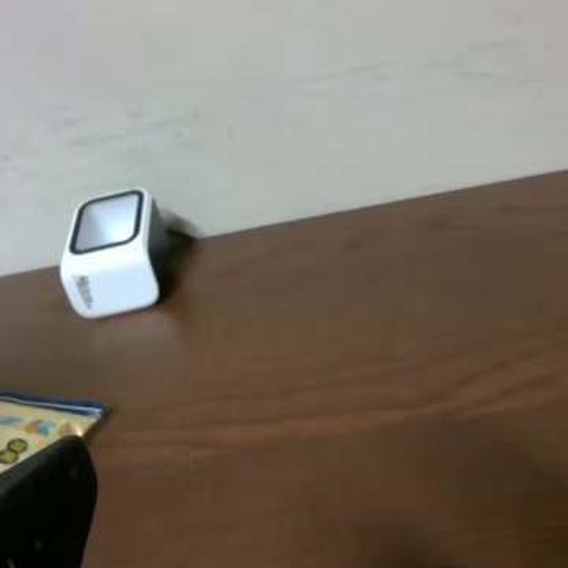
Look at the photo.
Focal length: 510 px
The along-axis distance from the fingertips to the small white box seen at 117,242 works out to 37.9 cm.
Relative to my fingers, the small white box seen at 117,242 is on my left.
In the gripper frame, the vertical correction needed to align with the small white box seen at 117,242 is 9.4 cm down.
